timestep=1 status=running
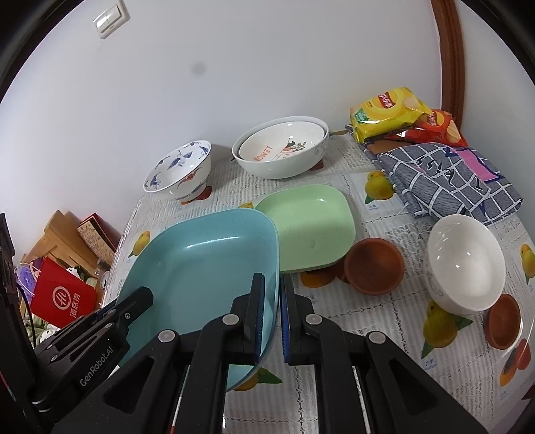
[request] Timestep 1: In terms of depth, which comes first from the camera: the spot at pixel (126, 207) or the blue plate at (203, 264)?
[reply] the blue plate at (203, 264)
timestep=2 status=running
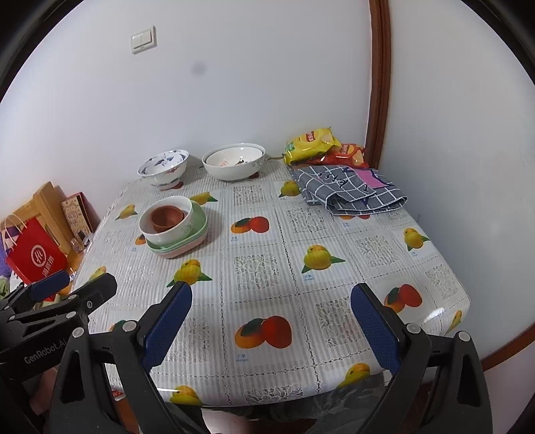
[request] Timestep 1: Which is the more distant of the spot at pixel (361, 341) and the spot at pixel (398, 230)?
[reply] the spot at pixel (398, 230)
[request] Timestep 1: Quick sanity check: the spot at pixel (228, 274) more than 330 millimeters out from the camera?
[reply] no
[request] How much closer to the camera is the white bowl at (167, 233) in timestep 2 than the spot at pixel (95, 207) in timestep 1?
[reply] 238 millimeters
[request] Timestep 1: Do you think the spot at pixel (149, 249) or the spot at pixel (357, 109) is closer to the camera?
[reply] the spot at pixel (149, 249)
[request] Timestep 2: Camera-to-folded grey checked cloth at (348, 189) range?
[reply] 504 millimeters
